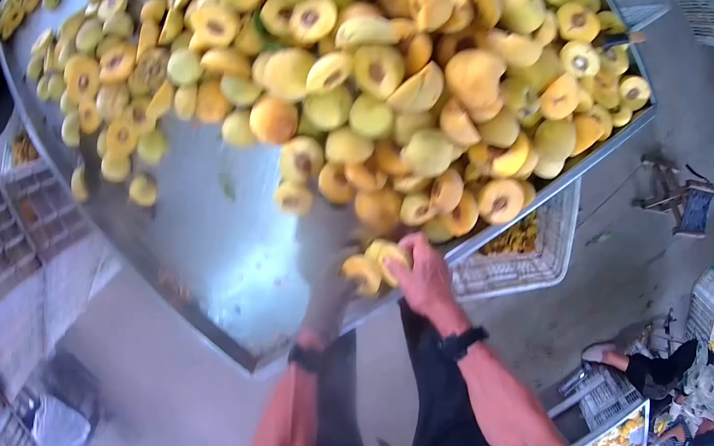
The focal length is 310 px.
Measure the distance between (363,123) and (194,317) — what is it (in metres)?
0.573

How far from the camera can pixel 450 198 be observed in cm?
43.4

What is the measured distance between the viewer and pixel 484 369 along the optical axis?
339 millimetres

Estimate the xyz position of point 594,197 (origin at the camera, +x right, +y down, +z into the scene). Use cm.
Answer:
(85.1, -11.9, 89.1)

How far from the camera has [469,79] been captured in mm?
320

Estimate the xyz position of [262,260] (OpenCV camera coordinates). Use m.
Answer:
(-0.184, 0.069, 0.585)

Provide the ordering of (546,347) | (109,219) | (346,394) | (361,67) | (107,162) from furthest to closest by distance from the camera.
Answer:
(546,347) → (346,394) → (109,219) → (107,162) → (361,67)

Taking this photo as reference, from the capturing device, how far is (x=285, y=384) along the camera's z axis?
1.228 ft

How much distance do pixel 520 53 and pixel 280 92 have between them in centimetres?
30.7

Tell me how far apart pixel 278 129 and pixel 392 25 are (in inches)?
8.38

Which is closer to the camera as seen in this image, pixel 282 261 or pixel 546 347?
pixel 282 261

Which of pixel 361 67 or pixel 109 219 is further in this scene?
pixel 109 219

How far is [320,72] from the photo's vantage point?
0.354 m

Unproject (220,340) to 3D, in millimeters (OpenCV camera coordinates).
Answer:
(-324, 267, 649)

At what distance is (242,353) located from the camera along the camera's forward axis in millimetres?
651

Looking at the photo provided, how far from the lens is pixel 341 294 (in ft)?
1.464

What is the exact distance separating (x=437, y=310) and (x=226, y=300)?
457 millimetres

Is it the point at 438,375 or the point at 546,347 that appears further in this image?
the point at 546,347

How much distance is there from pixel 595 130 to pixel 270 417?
0.627 meters

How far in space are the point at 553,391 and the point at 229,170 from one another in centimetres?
180.3

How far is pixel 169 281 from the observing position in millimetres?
601

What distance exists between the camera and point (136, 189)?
49.8cm

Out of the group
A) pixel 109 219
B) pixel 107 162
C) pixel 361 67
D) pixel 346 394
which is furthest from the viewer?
pixel 346 394
